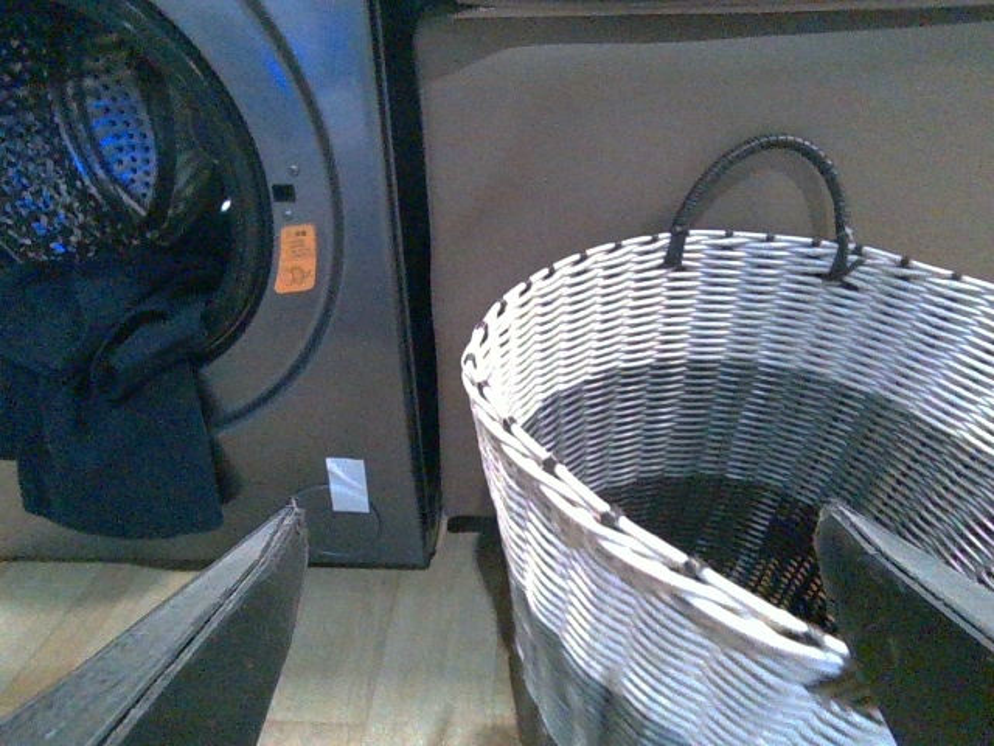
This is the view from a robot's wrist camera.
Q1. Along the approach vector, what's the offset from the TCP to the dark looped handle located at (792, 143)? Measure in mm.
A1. About 347 millimeters, forward only.

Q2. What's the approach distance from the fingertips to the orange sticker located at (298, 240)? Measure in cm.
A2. 37.8 centimeters.

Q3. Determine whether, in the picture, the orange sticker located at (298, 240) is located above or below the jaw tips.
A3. In the picture, the orange sticker located at (298, 240) is above the jaw tips.

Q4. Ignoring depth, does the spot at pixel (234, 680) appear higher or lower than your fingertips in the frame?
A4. In the frame, the spot at pixel (234, 680) appears lower than the fingertips.

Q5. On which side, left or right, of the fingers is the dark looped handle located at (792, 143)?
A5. Pretty sure it's right.

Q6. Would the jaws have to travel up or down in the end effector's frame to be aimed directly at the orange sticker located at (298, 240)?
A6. Move the gripper down.

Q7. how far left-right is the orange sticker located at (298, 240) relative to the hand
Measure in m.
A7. Around 0.159 meters to the left.

